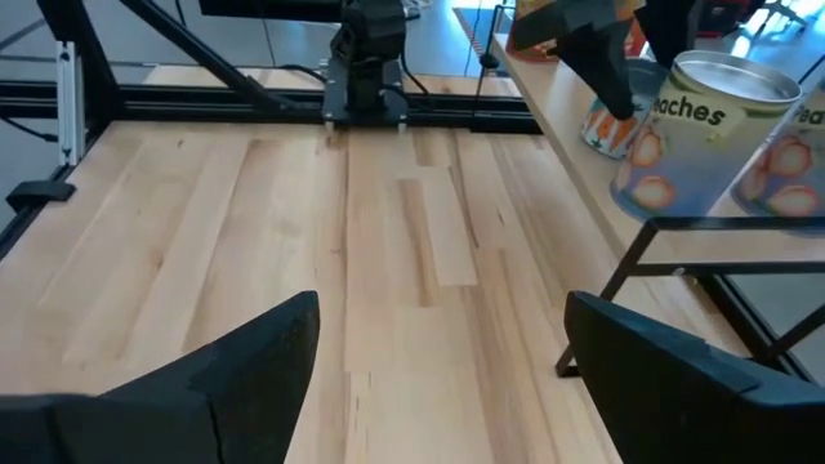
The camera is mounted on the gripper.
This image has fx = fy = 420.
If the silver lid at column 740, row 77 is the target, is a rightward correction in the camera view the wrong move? no
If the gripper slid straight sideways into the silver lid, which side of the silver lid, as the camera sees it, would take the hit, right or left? left
